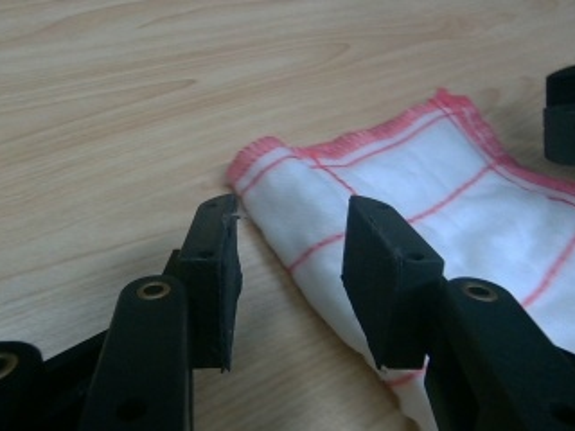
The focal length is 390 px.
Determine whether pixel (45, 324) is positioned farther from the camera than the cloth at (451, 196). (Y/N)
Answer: N
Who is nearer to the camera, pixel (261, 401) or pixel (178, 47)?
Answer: Pixel (261, 401)
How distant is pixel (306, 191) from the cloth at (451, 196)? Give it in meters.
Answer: 0.074m
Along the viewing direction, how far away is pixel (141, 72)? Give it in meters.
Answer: 0.174m
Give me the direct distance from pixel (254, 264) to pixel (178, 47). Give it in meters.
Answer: 0.123m
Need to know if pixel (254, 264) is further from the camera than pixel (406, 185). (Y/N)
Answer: N
